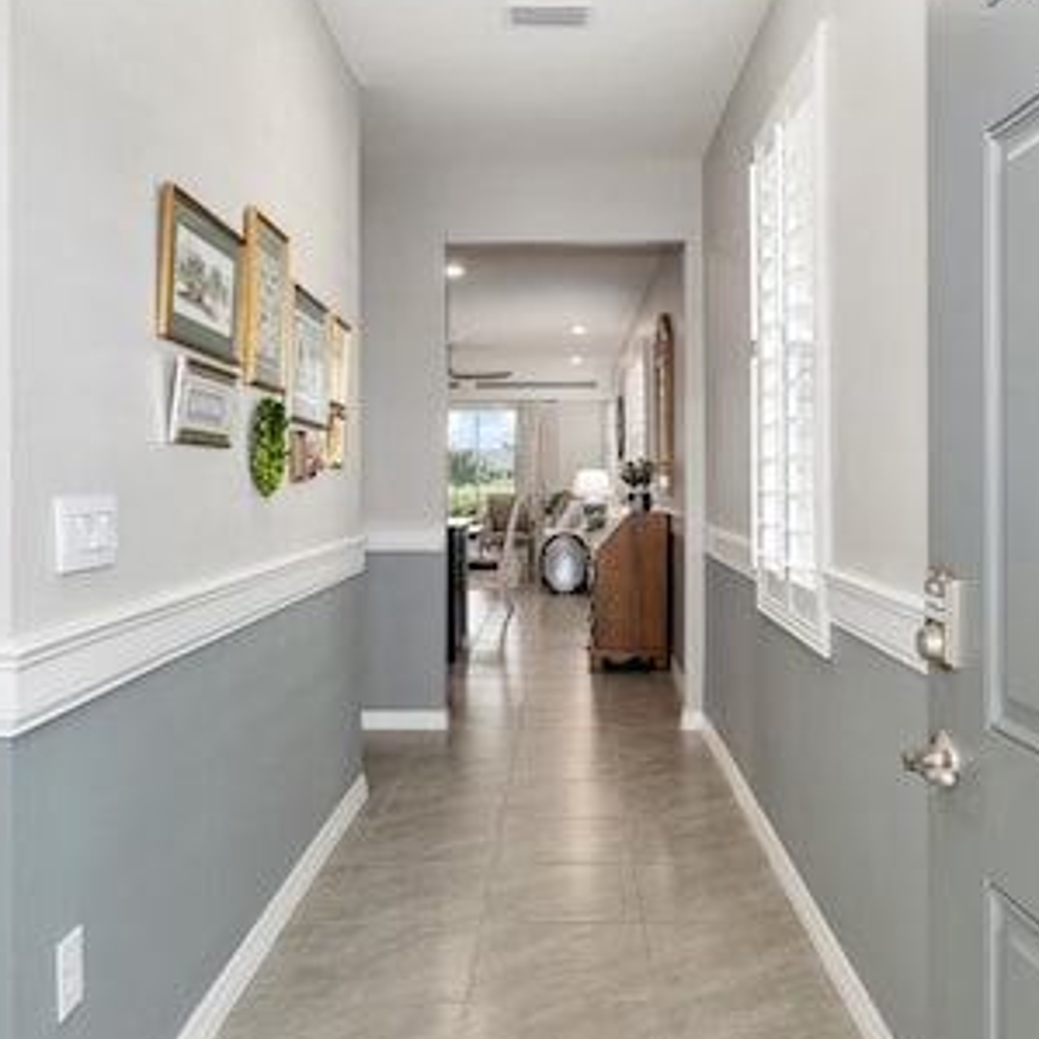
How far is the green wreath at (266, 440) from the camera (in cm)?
274.6
